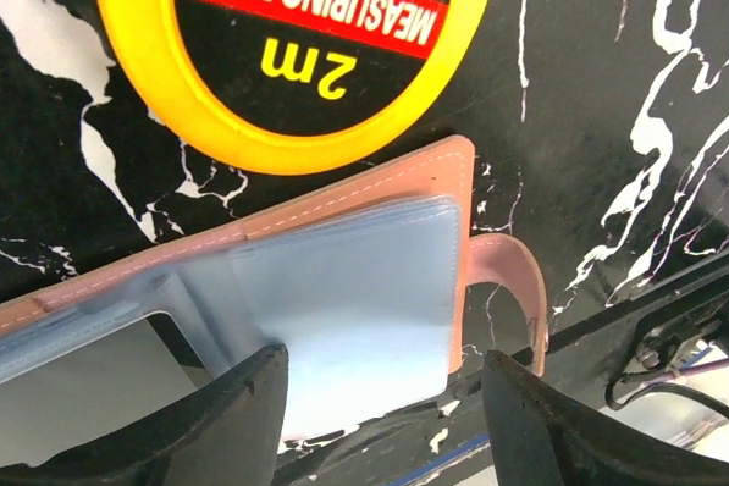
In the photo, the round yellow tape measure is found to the left of the gripper.
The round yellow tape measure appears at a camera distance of 76 mm.
